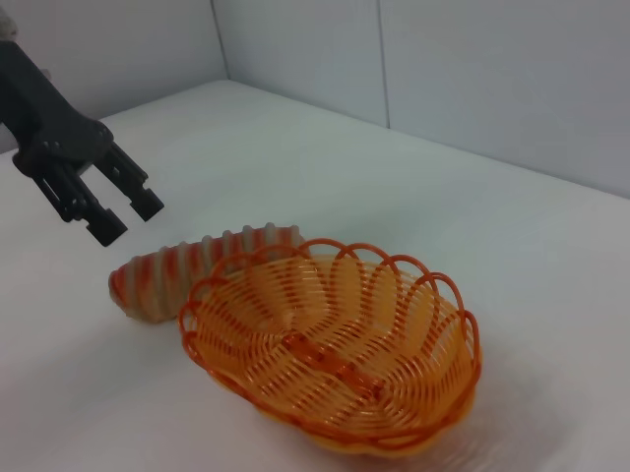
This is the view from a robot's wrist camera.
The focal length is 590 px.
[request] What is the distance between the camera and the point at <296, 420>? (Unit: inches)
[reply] about 11.1 in
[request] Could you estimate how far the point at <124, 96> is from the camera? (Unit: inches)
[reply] about 35.8 in
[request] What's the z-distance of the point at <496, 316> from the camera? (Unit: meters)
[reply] about 0.386 m
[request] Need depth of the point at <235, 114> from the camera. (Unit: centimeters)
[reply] about 82.1 cm
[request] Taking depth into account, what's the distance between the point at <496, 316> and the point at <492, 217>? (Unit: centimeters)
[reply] about 12.5 cm
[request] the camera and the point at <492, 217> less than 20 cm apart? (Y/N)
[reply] N
